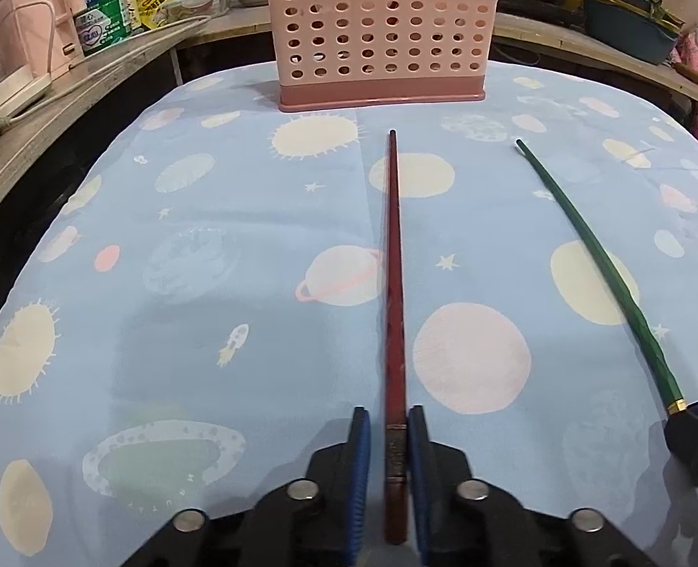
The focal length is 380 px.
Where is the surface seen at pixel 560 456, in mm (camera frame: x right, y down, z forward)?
(74, 60, 108)

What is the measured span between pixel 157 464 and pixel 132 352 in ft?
0.180

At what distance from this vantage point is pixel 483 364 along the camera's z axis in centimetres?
13.4

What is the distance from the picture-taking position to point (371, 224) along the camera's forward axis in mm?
188

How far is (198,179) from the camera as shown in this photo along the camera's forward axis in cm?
23.0

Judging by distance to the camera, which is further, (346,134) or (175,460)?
(346,134)

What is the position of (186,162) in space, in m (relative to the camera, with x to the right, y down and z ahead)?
(-0.121, -0.091, 0.250)

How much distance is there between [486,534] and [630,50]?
869 millimetres

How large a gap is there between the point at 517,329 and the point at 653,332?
7.6 cm

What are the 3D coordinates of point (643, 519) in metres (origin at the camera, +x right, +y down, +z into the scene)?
(0.106, 0.085, 0.085)

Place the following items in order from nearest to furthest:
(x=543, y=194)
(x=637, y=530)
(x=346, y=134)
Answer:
(x=637, y=530) < (x=543, y=194) < (x=346, y=134)

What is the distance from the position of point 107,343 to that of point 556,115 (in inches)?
14.86

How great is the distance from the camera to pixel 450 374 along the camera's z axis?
0.133 metres

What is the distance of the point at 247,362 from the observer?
143 mm

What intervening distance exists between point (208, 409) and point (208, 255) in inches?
3.25

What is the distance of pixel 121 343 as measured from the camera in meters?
0.152

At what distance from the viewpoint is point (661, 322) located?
13.8cm

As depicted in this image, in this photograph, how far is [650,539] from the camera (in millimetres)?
79

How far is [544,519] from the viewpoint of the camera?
63 mm

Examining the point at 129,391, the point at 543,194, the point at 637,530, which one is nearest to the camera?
the point at 637,530

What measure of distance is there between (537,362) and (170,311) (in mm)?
162

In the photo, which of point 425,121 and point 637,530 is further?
point 425,121

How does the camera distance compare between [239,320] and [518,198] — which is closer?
[239,320]
